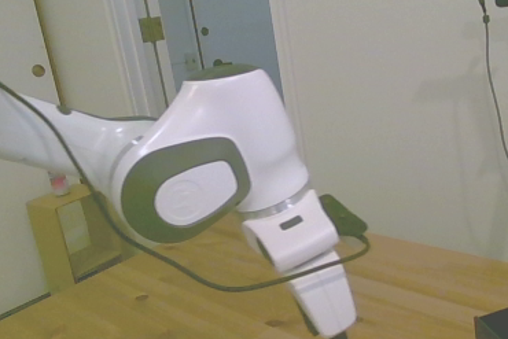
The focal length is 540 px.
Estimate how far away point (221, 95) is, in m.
0.464
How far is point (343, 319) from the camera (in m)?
0.489
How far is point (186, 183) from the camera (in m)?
0.442
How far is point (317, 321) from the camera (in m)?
0.482
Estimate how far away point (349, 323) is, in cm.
49.2
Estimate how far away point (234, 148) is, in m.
0.461
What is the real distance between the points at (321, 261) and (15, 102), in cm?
30.3
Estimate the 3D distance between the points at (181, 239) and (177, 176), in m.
0.060
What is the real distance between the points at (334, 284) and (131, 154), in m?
0.210
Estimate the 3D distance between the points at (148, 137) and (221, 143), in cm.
6.4
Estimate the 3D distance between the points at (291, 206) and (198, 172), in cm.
10.2
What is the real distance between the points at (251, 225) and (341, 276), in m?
0.097
